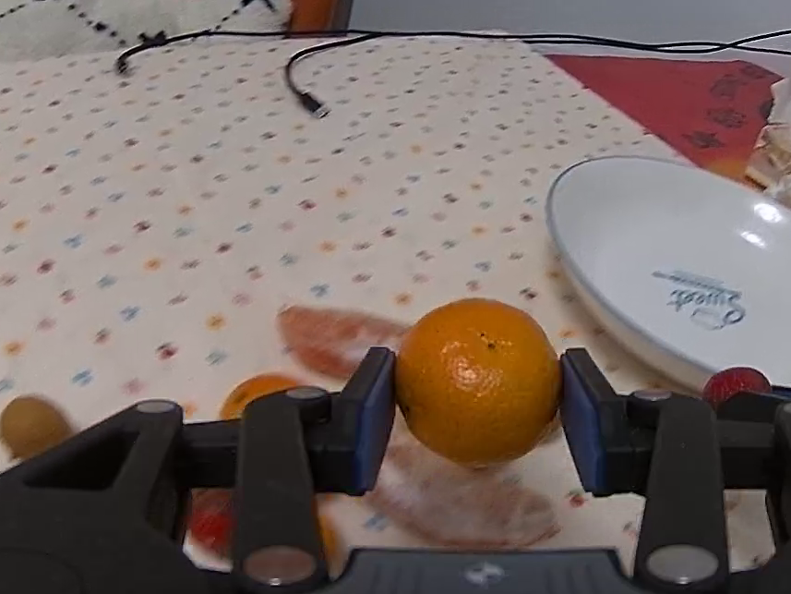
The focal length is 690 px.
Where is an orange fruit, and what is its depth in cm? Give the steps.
Pixel: (475, 369)
Edge pixels: (477, 298), (477, 466)
Size in the image = 466 - 298 = 168 px
Real size ≈ 3.7 cm
Distance from the camera = focal length × real size / size in the image = 690 × 3.7 / 168 = 15.2 cm
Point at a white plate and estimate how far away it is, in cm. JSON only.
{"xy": [701, 274], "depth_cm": 39.0}
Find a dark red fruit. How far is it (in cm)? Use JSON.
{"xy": [737, 382], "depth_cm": 19.2}
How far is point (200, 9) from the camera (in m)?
0.773
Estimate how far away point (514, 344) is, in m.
0.144
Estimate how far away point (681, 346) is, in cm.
32.9
